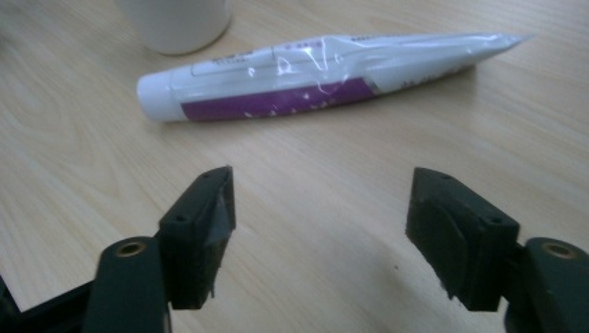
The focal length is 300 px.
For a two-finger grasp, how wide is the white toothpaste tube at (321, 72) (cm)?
3.7
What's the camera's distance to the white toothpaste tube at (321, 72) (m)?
0.160
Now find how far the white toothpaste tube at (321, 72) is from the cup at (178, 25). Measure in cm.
10.2
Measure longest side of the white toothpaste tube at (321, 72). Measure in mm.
192
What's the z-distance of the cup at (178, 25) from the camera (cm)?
19.2
